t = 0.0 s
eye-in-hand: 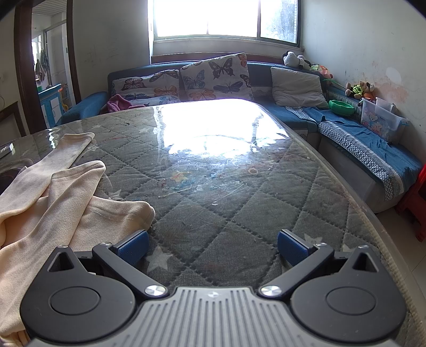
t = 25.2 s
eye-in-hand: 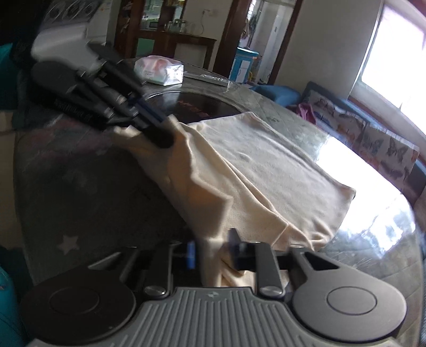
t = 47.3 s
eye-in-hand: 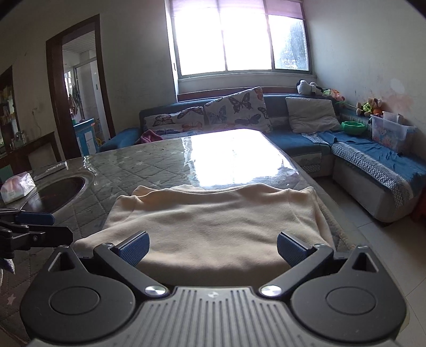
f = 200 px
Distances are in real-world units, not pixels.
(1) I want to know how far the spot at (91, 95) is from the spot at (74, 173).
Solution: 409 centimetres
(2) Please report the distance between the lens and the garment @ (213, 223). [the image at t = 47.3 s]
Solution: 21 centimetres
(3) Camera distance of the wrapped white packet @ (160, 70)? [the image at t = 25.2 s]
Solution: 44 centimetres
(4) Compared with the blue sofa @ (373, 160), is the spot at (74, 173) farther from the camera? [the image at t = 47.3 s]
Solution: no
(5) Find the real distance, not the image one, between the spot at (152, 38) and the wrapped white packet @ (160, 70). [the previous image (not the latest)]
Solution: 197 centimetres
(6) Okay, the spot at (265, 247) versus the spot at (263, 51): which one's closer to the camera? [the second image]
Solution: the spot at (265, 247)
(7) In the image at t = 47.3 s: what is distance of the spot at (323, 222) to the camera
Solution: 20 centimetres
